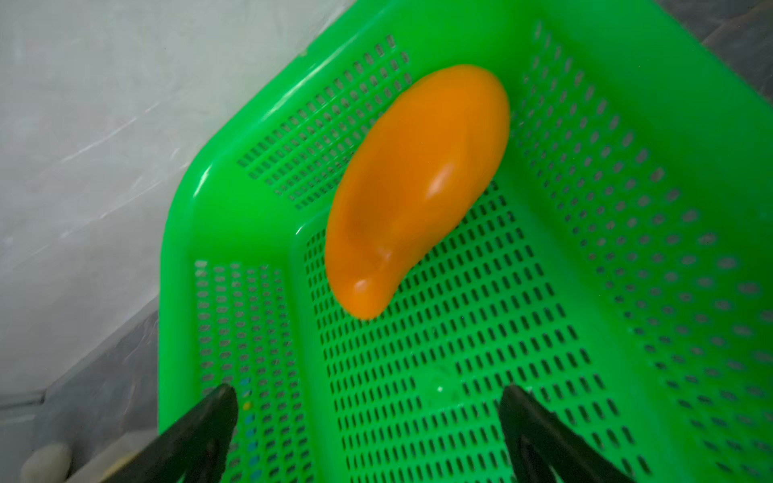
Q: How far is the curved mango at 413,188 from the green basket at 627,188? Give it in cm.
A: Roughly 8.8 cm
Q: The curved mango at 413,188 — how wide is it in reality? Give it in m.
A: Roughly 0.069 m
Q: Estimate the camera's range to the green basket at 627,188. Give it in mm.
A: Roughly 110 mm
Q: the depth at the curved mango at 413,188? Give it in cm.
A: Roughly 13.7 cm
